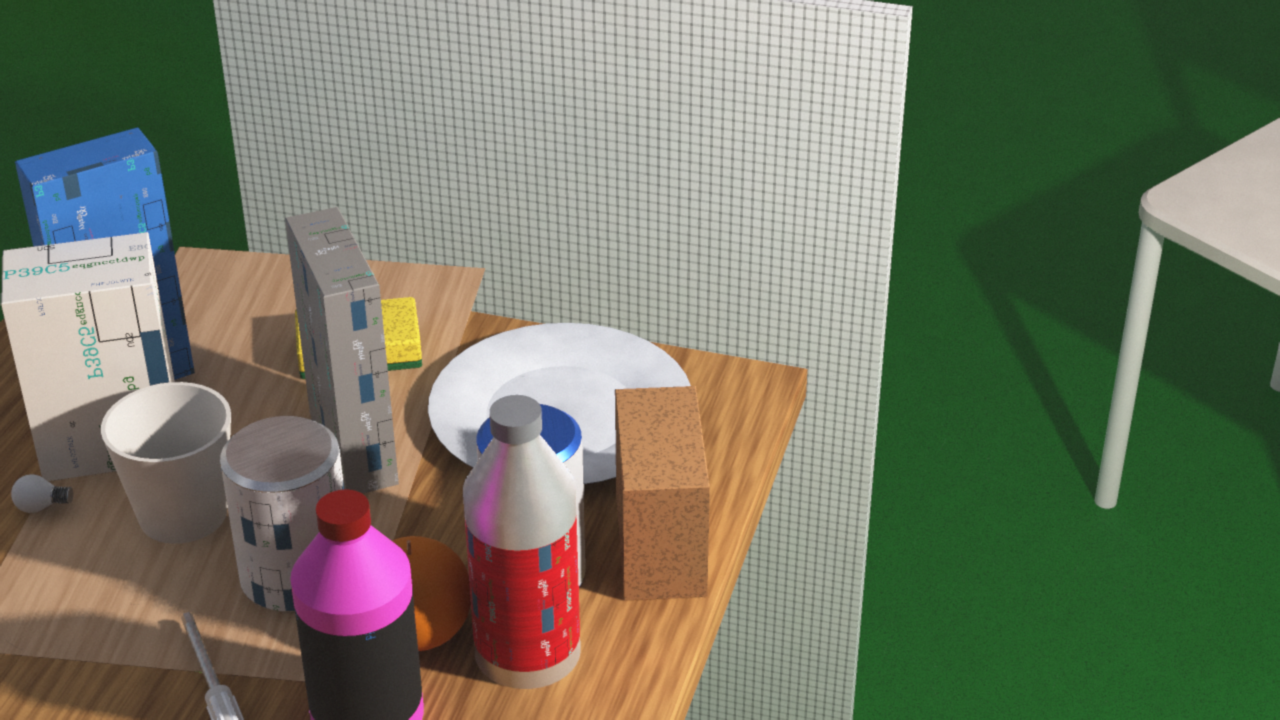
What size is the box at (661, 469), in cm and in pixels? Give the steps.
Physical span ≈ 13.8 cm
Endpoints: (658, 387), (667, 597)
Span in the image = √((667 - 658)² + (597 - 387)²) = 210 px
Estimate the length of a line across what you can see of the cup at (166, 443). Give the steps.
Physical span ≈ 10.7 cm
Endpoints: (166, 383), (166, 542)
Span in the image = 542 - 383 = 159 px
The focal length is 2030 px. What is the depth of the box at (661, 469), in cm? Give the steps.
Depth = focal length · physical span / span in the image = 2030 · 13.8 / 210 = 133.4 cm
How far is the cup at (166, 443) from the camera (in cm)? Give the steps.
Depth = focal length · physical span / span in the image = 2030 · 10.7 / 159 = 136.6 cm
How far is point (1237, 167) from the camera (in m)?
2.436
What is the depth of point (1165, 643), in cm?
244.1
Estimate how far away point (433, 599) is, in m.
1.249
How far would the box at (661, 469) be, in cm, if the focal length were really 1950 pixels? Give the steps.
Depth = focal length · physical span / span in the image = 1950 · 13.8 / 210 = 128.1 cm
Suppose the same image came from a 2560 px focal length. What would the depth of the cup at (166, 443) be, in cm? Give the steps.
Depth = focal length · physical span / span in the image = 2560 · 10.7 / 159 = 172.3 cm
